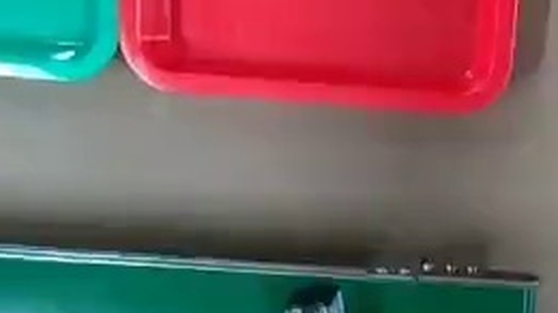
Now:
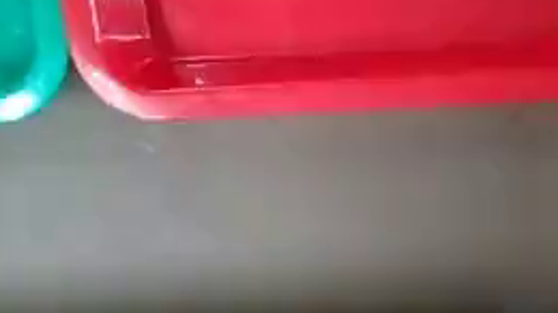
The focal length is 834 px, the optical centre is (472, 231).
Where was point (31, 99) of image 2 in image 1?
[86, 69]
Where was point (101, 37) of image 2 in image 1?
[141, 35]
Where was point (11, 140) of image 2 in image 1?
[68, 95]
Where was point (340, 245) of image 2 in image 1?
[278, 189]
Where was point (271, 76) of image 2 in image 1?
[248, 73]
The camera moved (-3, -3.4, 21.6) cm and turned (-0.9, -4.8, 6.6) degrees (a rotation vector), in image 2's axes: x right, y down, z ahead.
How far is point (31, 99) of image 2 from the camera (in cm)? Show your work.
Same point in image 1: (86, 69)
Lens distortion: small
With the camera's turn undone = (86, 69) rotated by (0.9, 4.8, -6.6) degrees = (151, 101)
Shift in x = 151 - 31 = 120 px
Pixels from centre = 151 - 472 = -321 px
Depth = (focal length × move right - pixels from centre × move ahead) / shift = (834 × (-3) - (-321) × 21.6) / 120 = (-2502 - (-6933.6)) / 120 = 4431.6 / 120 = 36.9 cm
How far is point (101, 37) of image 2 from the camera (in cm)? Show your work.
Same point in image 1: (141, 35)
Lens distortion: small
With the camera's turn undone = (141, 35) rotated by (0.9, 4.8, -6.6) degrees = (198, 62)
Shift in x = 198 - 101 = 97 px
Pixels from centre = 198 - 472 = -274 px
Depth = (focal length × move right - pixels from centre × move ahead) / shift = (834 × (-3) - (-274) × 21.6) / 97 = (-2502 - (-5918.4)) / 97 = 3416.4 / 97 = 35.2 cm
